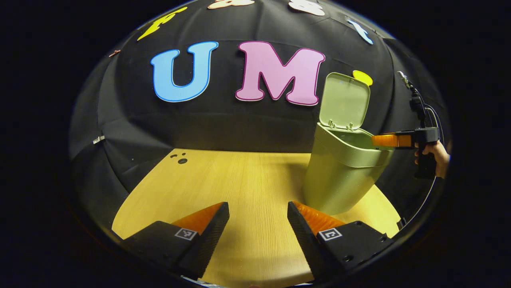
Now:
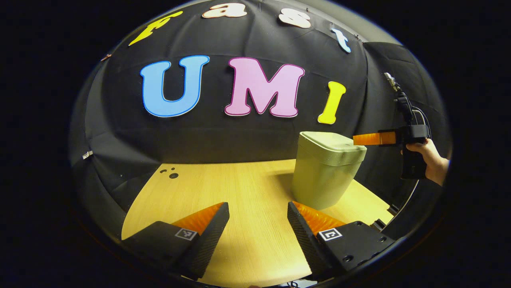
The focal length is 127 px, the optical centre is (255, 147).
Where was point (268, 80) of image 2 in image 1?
[283, 64]
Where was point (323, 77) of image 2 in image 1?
[346, 65]
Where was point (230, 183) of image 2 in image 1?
[237, 173]
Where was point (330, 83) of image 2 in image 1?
[355, 72]
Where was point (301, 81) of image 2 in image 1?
[321, 66]
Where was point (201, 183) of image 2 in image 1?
[208, 171]
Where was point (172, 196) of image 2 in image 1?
[177, 182]
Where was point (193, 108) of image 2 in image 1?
[202, 92]
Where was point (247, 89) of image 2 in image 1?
[260, 73]
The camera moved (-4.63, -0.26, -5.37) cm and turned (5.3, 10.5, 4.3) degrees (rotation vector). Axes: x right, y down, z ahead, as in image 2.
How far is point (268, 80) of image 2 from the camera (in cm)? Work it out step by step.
In image 1: (283, 64)
Lens distortion: too large to triangulate
Depth ~ 47.2 cm
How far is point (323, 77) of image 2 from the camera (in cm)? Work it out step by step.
In image 1: (346, 65)
Lens distortion: too large to triangulate
Depth ~ 48.9 cm
